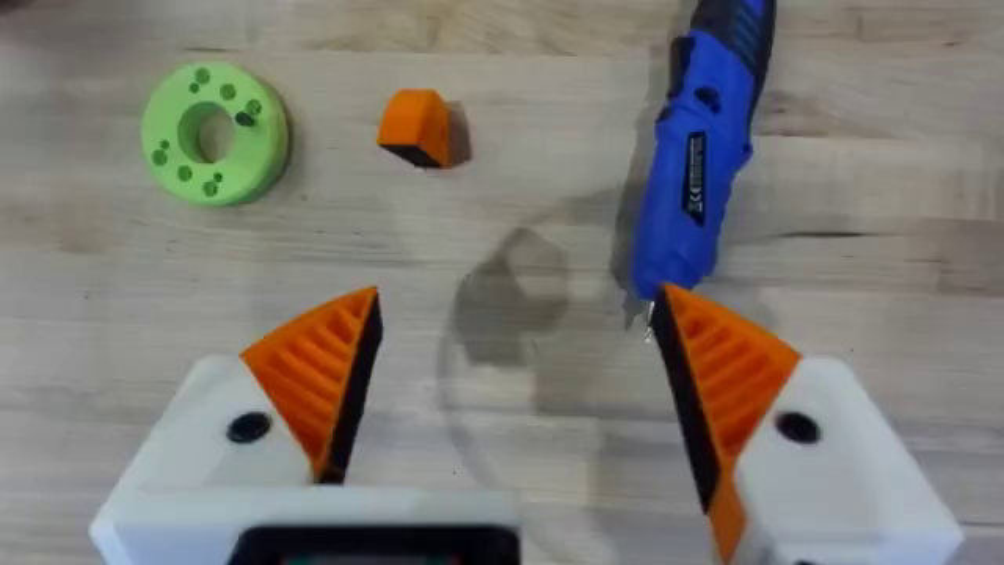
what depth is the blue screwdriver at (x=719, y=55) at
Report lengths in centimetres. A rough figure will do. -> 31
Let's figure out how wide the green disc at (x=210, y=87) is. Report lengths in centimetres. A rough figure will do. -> 9
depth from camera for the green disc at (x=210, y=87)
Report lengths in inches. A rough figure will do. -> 14
